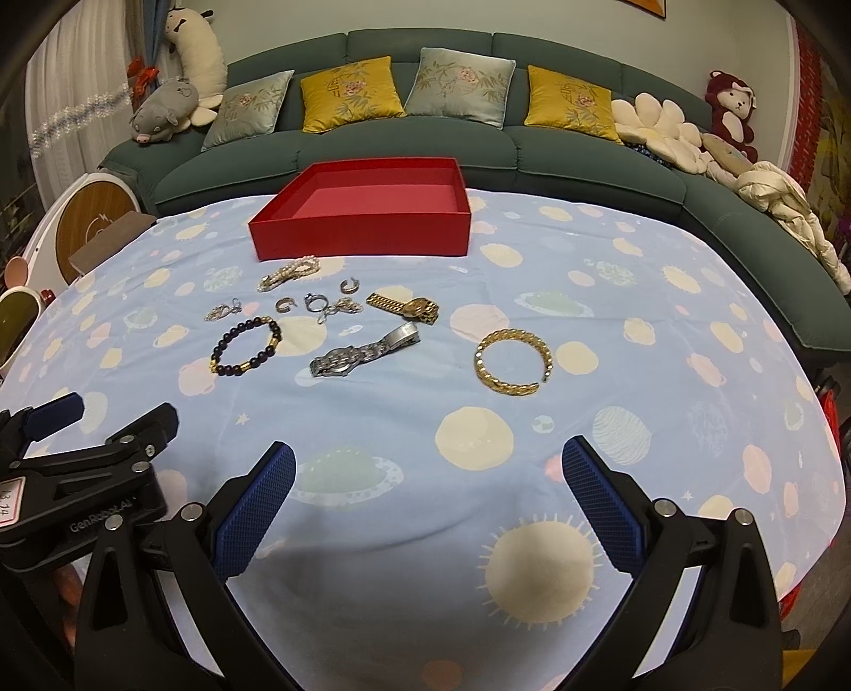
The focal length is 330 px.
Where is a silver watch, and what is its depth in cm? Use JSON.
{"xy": [365, 353], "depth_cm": 23.6}
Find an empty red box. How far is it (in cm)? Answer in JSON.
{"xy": [361, 234], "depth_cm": 31.3}
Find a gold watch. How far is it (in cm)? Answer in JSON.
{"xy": [405, 307], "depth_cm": 26.5}
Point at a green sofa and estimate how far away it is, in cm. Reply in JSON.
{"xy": [478, 154], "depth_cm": 86.6}
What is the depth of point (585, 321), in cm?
26.5
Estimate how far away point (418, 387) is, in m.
0.22
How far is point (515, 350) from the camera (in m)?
0.24
